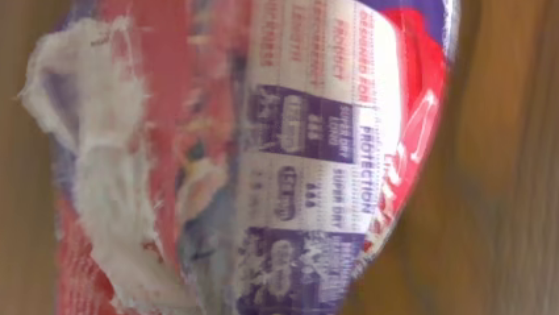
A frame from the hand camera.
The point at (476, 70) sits 144 mm from the camera.
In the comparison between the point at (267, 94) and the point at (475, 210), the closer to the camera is the point at (267, 94).
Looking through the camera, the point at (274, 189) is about 65 mm away.
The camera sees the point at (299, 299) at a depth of 64 mm.
